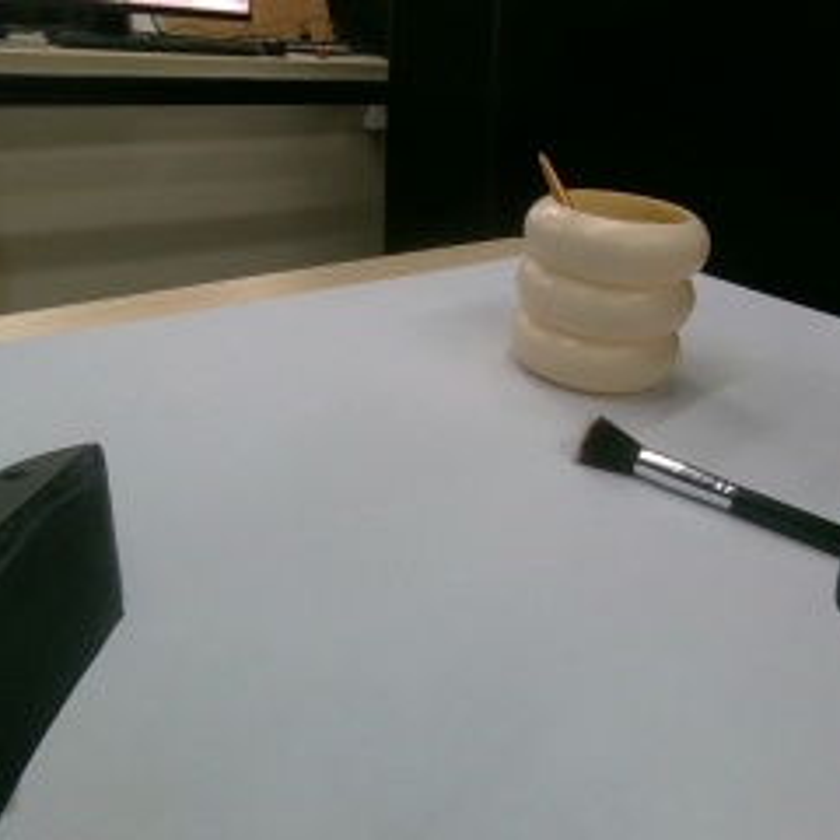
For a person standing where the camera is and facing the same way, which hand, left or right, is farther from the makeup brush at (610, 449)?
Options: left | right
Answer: left
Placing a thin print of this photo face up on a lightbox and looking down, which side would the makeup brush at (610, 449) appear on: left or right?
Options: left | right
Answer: right
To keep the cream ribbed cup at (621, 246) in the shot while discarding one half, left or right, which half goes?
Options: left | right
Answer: left
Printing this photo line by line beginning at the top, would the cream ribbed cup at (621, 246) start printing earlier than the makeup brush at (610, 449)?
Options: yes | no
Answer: yes
